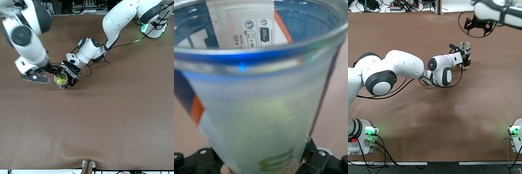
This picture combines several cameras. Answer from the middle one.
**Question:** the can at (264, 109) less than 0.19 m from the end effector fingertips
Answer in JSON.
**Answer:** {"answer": true}

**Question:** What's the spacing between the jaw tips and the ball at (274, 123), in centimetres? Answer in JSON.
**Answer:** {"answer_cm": 8.4}

